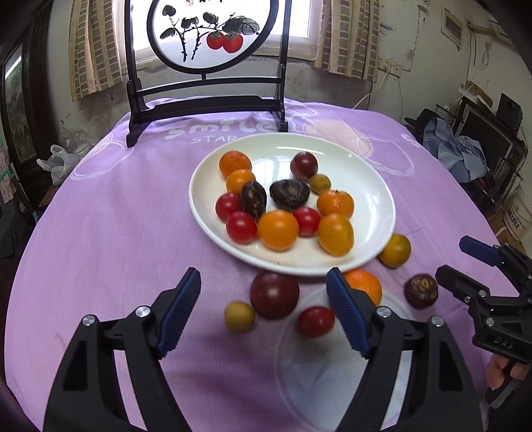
Prompt: Is the list [the red tomato at [315, 321], the black-framed round painted screen at [206, 104]] already sorted by image x from smallest to largest, with x growing rightward?
Response: no

Prompt: Calling sorted(objects, key=lambda o: o.y) on pixel coordinates with y pointing down, which is last, the black-framed round painted screen at [206, 104] or the small yellow fruit at [239, 316]?
Response: the small yellow fruit

Prompt: Suppose the frame gets spun around a half turn. Would the red tomato at [315, 321] then be to the left or right of the black-framed round painted screen at [206, 104]?
Response: left

Prompt: If the photo were a map with north at the top, would the faint white circle at [332, 359] be south of the dark red plum at [274, 294]?
Response: yes

Prompt: Which way should the white plate at [372, 186] slide to get closer to the centre of the photo, left or right?
Response: left

